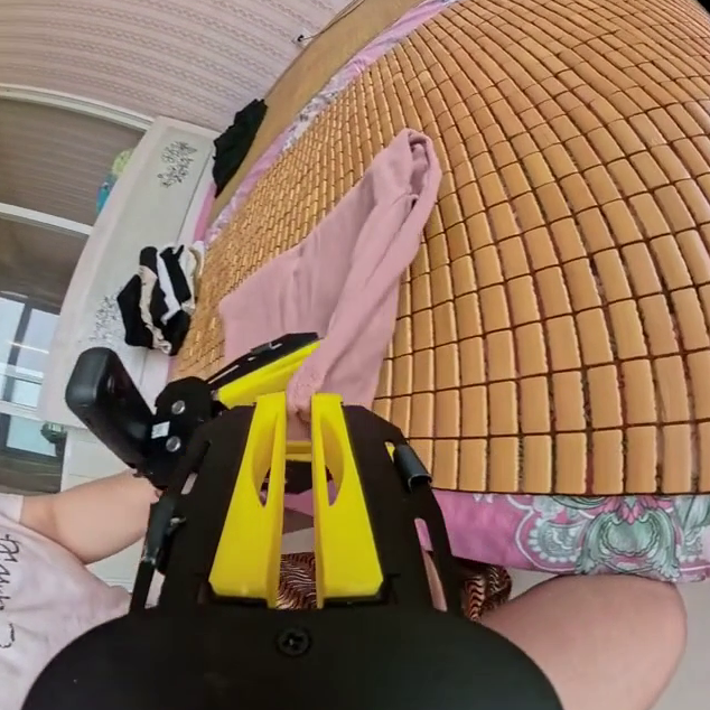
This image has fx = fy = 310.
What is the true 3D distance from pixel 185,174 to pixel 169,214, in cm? around 31 cm
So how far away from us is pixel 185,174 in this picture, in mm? around 1472 mm
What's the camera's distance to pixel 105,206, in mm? around 1184 mm
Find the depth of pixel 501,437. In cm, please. around 22 cm
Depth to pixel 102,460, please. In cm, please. around 108 cm
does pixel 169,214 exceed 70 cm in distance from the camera yes
